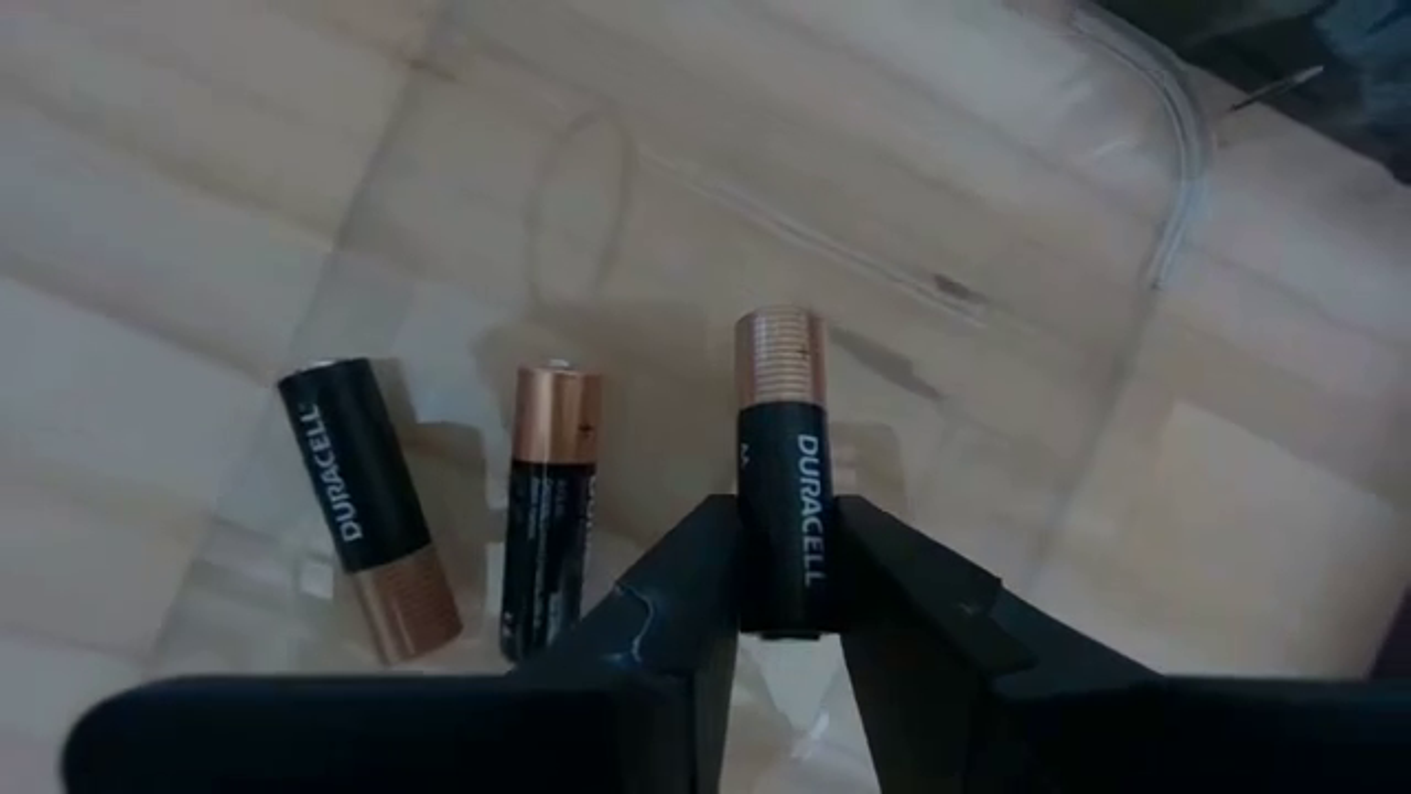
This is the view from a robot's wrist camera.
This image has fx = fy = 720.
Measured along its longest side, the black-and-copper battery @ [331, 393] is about 49 millimetres.
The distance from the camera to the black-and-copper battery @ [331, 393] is 110 millimetres.
